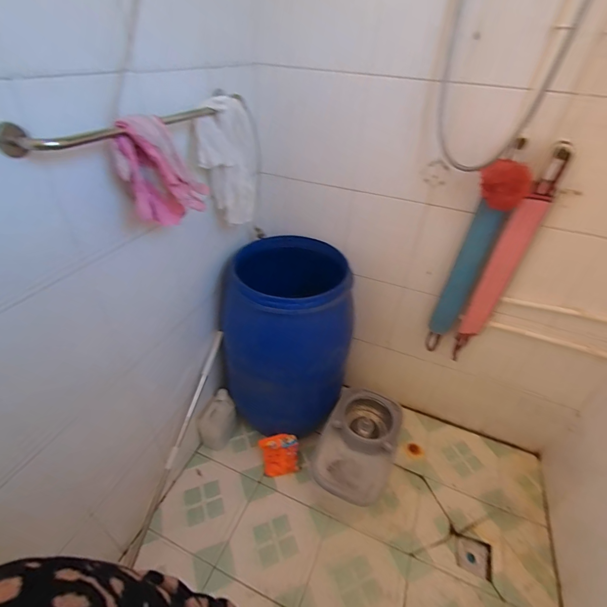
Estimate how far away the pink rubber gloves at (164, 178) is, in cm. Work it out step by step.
Opposite edges: (118, 119), (177, 224)
Real size ≈ 25.5 cm
Size in the image = √((177 − 118)² + (224 − 119)²) = 120 px
Focal length ≈ 340 px
Depth = focal length × real size / size in the image = 340 × 25.5 / 120 = 72.2 cm
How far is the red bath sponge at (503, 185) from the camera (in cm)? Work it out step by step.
Opposite edges: (506, 158), (506, 212)
Real size ≈ 14.0 cm
Size in the image = 212 − 158 = 54 px
Depth = focal length × real size / size in the image = 340 × 14.0 / 54 = 88.1 cm
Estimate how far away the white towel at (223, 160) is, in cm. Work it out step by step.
Opposite edges: (212, 97), (245, 224)
Real size ≈ 37.3 cm
Size in the image = √((245 − 212)² + (224 − 97)²) = 131 px
Depth = focal length × real size / size in the image = 340 × 37.3 / 131 = 96.8 cm
